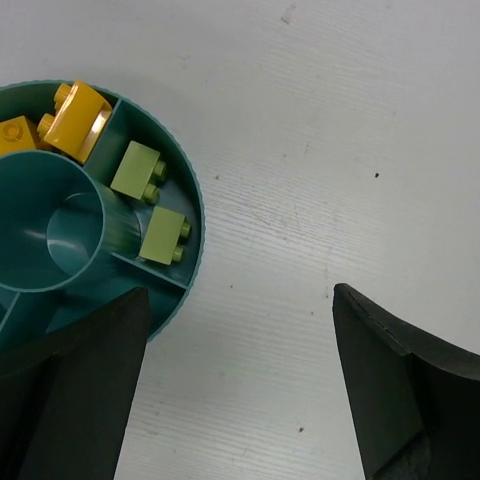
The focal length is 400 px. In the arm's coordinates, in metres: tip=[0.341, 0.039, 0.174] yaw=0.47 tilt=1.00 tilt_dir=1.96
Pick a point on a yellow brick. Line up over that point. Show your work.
Yellow brick: pixel (11, 135)
Going straight down, the gripper lands at: (222, 292)
Gap right in the picture ≈ -0.118 m
Gap up in the picture ≈ 0.084 m
Picture right, in the arm's axes = (cos(yaw), sin(yaw)) = (cos(0.47), sin(0.47)) = (0.892, 0.453)
Picture up, in the arm's axes = (-sin(yaw), cos(yaw)) = (-0.453, 0.892)
Move = gap right · picture right + gap up · picture up = -0.118 · (0.892, 0.453) + 0.084 · (-0.453, 0.892) = (-0.143, 0.021) m
New position = tip + move = (0.341, 0.039) + (-0.143, 0.021) = (0.198, 0.060) m
Length of the move = √((-0.143)² + 0.021²) = 0.145 m
Already lined up (within 0.02 m)? 0.145 ≥ 0.02, so no
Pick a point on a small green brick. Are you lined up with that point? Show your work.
Small green brick: pixel (143, 169)
Going straight down, the gripper lands at: (222, 292)
Gap right in the picture ≈ -0.050 m
Gap up in the picture ≈ 0.074 m
Picture right, in the arm's axes = (cos(yaw), sin(yaw)) = (cos(0.47), sin(0.47)) = (0.892, 0.453)
Picture up, in the arm's axes = (-sin(yaw), cos(yaw)) = (-0.453, 0.892)
Move = gap right · picture right + gap up · picture up = -0.050 · (0.892, 0.453) + 0.074 · (-0.453, 0.892) = (-0.078, 0.043) m
New position = tip + move = (0.341, 0.039) + (-0.078, 0.043) = (0.263, 0.082) m
Length of the move = √((-0.078)² + 0.043²) = 0.089 m
Lined up (within 0.02 m)? 0.089 ≥ 0.02, so no
